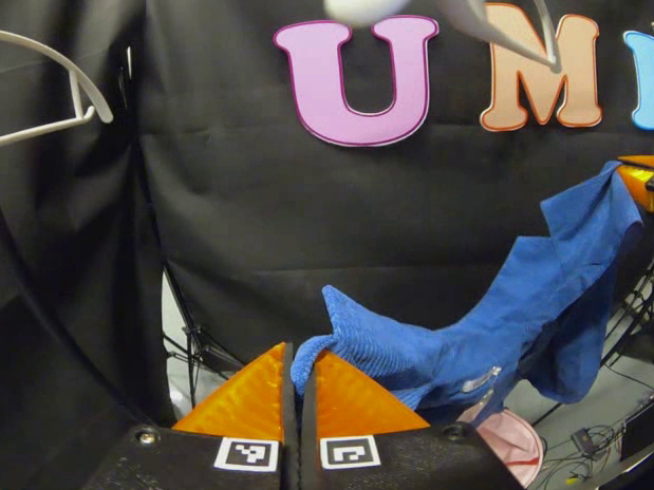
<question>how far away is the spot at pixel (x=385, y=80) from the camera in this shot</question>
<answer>I'd say 21.4 in.</answer>
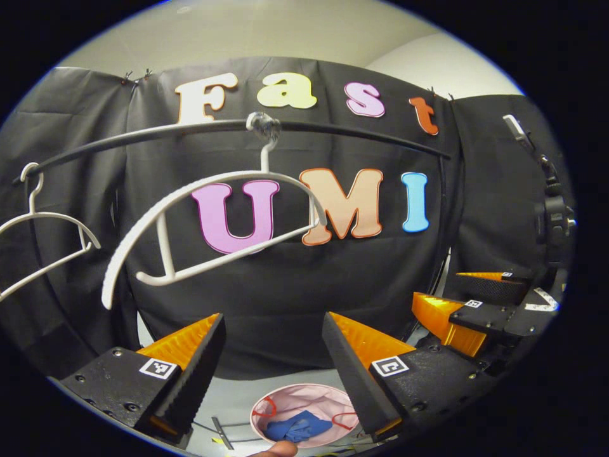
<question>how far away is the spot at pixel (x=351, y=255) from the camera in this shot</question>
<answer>I'd say 29.3 in.</answer>
